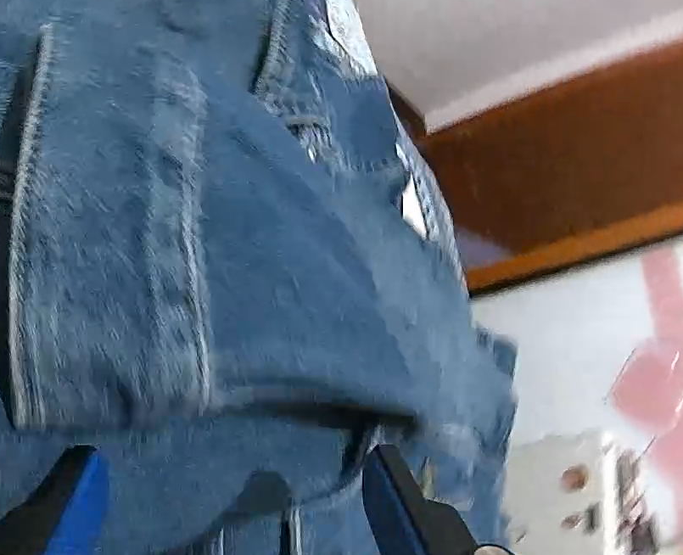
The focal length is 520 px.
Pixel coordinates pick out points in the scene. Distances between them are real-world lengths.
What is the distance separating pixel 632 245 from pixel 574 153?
870 millimetres

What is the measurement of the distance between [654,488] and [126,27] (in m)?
1.318

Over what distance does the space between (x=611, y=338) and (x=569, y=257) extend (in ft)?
0.742

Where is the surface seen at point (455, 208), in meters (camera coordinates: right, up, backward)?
(0.486, 0.293, -2.162)

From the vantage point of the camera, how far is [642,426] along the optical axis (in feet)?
3.516

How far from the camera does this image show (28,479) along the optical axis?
103mm

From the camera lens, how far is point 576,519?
2.675 ft

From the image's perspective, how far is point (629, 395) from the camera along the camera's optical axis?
1111 millimetres

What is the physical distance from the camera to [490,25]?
1830mm

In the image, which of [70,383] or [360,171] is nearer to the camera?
[70,383]

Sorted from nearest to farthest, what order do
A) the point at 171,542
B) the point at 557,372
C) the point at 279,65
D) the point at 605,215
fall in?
1. the point at 171,542
2. the point at 279,65
3. the point at 557,372
4. the point at 605,215

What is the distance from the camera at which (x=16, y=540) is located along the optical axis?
65 mm

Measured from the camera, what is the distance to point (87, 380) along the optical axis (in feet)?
0.376

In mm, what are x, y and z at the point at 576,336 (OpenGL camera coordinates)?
(606, -135, -1230)

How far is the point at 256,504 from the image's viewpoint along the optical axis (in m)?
0.169

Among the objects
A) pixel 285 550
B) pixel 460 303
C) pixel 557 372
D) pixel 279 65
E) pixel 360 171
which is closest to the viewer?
pixel 285 550

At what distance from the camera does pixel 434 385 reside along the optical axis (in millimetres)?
344

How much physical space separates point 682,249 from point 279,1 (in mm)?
1257

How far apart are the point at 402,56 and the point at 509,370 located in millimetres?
1812

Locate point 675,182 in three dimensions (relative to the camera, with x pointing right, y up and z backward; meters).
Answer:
(1.272, 0.375, -1.641)

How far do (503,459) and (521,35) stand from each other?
1963 millimetres

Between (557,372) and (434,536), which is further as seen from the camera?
(557,372)
